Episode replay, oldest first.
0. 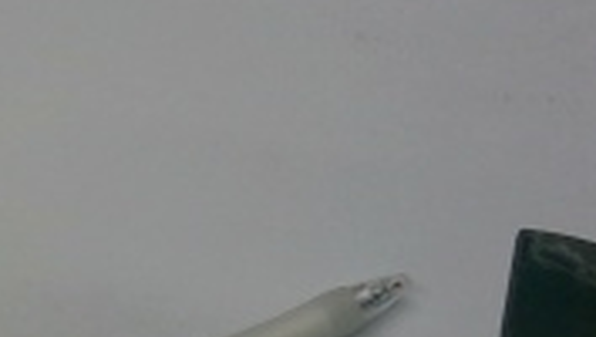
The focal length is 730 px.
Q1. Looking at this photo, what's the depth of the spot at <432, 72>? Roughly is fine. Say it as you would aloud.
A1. two hundred forty-six millimetres

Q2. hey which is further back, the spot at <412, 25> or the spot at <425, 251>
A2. the spot at <412, 25>

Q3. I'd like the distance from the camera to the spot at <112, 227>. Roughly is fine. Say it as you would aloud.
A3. two hundred three millimetres

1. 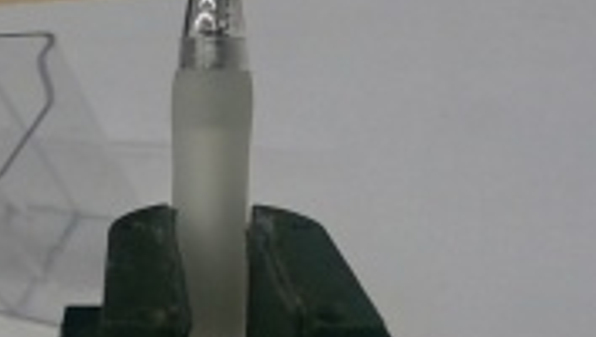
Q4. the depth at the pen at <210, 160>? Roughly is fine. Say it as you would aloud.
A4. eighty-three millimetres

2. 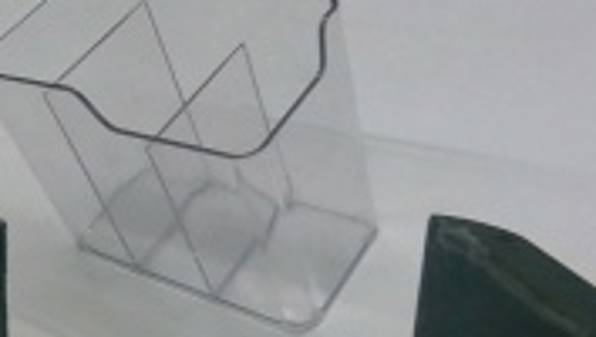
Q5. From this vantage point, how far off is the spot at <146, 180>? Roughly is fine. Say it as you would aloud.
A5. two hundred forty-five millimetres

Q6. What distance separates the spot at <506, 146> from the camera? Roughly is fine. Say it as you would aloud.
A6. three hundred fifteen millimetres

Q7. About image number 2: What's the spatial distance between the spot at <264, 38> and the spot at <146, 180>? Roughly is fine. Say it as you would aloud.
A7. sixty-three millimetres

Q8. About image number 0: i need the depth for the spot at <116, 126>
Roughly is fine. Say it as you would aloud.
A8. two hundred thirty-two millimetres

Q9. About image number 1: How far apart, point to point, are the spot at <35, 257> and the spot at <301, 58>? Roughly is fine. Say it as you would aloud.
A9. one hundred seventy-six millimetres

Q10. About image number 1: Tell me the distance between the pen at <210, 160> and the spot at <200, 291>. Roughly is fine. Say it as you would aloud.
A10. sixteen millimetres

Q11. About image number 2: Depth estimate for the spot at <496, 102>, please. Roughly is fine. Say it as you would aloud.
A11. three hundred thirty-seven millimetres

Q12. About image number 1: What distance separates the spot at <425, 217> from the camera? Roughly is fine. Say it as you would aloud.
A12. two hundred eighty-two millimetres

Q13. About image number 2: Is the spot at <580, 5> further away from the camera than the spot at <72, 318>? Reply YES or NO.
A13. YES

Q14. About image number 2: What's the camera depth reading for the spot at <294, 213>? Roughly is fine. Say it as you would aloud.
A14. two hundred thirty-four millimetres

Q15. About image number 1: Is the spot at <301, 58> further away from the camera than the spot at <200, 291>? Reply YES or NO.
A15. YES

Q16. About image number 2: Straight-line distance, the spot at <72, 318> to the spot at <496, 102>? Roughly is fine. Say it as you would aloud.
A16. two hundred two millimetres

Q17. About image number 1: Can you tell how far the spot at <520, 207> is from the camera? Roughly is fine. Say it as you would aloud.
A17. two hundred seventy-six millimetres

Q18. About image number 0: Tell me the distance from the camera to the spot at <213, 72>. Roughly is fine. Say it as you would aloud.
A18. two hundred forty-eight millimetres

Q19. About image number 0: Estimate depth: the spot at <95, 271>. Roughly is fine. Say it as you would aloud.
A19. one hundred ninety-three millimetres

